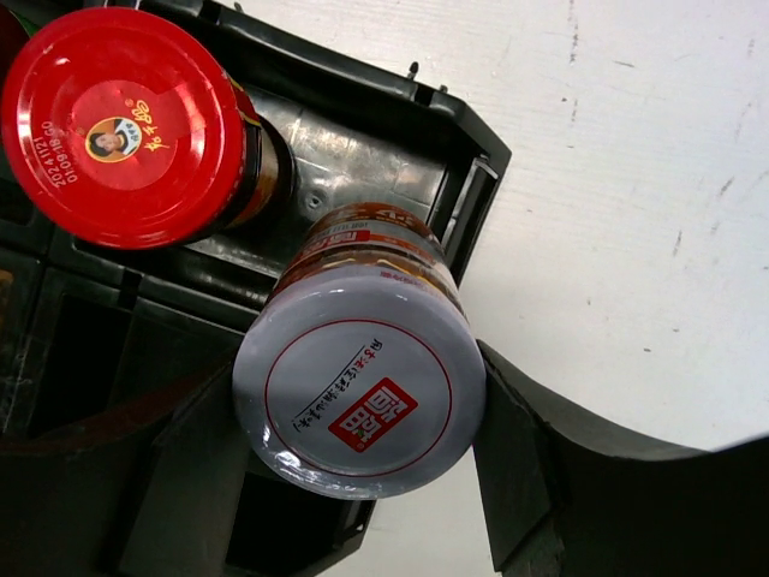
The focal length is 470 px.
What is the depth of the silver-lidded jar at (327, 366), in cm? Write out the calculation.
True span: about 5.8 cm
Endpoints: (236, 401), (463, 316)
Span in the image = sqrt((463 - 236)^2 + (401 - 316)^2) = 242 px
Distance from the camera = focal length * true span / span in the image = 470 * 5.8 / 242 = 11.3 cm
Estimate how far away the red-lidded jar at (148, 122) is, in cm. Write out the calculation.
True span: about 6.4 cm
Endpoints: (39, 208), (220, 66)
Span in the image = sqrt((220 - 39)^2 + (208 - 66)^2) = 230 px
Distance from the camera = focal length * true span / span in the image = 470 * 6.4 / 230 = 13.1 cm
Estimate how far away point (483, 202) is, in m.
0.246
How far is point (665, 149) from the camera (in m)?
0.278
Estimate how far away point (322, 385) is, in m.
0.107
